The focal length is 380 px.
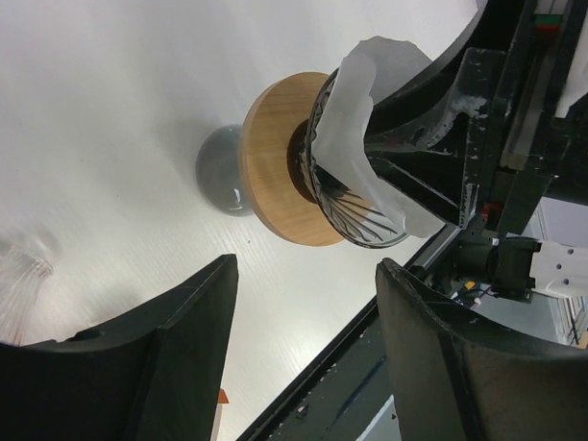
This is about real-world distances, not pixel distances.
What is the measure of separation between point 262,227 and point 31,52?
0.787ft

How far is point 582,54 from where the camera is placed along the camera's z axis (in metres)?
0.100

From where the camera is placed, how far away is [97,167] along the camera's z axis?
1.003 ft

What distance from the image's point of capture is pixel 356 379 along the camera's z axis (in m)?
0.492

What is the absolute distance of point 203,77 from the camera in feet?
1.152

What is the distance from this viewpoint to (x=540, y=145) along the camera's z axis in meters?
0.104

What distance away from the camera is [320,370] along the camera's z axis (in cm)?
45.9

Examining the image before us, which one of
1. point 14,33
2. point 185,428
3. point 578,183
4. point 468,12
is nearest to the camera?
point 185,428

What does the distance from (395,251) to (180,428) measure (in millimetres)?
472

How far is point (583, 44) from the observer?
101mm

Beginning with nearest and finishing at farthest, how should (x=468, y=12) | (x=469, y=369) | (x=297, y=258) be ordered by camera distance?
1. (x=469, y=369)
2. (x=297, y=258)
3. (x=468, y=12)

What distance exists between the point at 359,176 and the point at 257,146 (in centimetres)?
7.7

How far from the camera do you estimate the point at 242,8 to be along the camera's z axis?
1.211 feet

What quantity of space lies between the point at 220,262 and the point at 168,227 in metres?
0.226

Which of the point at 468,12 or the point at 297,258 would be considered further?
the point at 468,12

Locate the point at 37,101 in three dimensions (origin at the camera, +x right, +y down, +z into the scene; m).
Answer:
(-0.190, -0.089, 0.280)

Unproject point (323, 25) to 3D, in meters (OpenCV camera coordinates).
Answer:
(0.034, -0.225, 0.428)

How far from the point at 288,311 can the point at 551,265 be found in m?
0.326

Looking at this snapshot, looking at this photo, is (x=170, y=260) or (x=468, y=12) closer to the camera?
(x=170, y=260)

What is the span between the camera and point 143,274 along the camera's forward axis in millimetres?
332

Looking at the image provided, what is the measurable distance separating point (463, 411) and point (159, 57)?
1.145 ft

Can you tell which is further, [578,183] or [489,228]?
[489,228]

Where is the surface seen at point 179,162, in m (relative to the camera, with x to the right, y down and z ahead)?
(-0.105, -0.053, 0.344)
